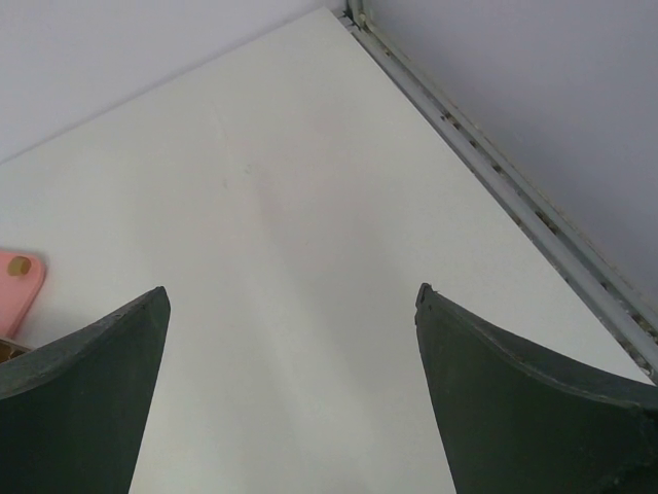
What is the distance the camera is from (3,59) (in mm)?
556

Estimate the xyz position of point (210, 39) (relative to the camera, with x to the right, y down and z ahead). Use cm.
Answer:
(-18.0, -31.3, 65.4)

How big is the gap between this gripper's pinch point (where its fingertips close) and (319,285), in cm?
29.0

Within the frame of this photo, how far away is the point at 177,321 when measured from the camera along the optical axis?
0.45 meters

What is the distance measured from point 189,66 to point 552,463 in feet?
2.36

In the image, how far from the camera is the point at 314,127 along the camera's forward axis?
1.814 ft

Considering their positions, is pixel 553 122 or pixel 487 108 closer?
pixel 553 122

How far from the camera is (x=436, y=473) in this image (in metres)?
0.34

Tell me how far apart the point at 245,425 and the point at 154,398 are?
0.321ft

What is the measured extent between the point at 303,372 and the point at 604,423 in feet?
1.15

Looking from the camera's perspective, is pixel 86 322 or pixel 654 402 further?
pixel 86 322

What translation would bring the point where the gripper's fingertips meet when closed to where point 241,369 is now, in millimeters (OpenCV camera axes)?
(-69, 98, 259)

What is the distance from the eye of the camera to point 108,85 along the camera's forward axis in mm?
640

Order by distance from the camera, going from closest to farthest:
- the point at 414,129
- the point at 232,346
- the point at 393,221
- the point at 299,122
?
the point at 232,346 → the point at 393,221 → the point at 414,129 → the point at 299,122

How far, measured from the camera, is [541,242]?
1.493 feet

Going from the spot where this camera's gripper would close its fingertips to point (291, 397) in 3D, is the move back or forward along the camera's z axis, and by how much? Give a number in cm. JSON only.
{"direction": "forward", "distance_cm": 23.7}

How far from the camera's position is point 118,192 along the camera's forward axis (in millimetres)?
563

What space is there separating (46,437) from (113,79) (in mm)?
688

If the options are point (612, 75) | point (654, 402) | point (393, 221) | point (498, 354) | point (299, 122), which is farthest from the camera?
point (299, 122)

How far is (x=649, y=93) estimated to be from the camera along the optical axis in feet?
1.08

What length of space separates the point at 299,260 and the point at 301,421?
15.7 cm

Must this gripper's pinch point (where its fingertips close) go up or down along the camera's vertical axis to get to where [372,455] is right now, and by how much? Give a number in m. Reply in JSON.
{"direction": "down", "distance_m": 0.148}

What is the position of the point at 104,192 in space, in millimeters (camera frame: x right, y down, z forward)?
(-300, -72, 569)

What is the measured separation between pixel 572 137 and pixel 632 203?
7.8cm

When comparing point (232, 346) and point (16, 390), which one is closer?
point (16, 390)

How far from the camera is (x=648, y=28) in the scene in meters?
0.31

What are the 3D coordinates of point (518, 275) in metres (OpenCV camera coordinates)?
(0.168, 0.025, 0.407)
